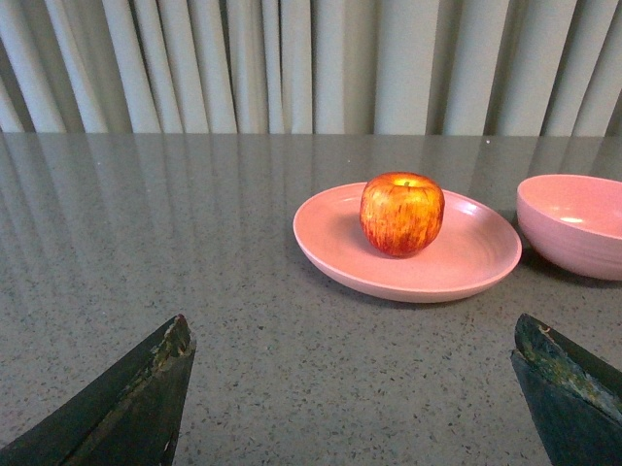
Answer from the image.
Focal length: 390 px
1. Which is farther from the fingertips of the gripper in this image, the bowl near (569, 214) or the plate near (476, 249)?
the bowl
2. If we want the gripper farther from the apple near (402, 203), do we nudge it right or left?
left
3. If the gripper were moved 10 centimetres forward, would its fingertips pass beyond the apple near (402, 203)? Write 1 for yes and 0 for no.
0
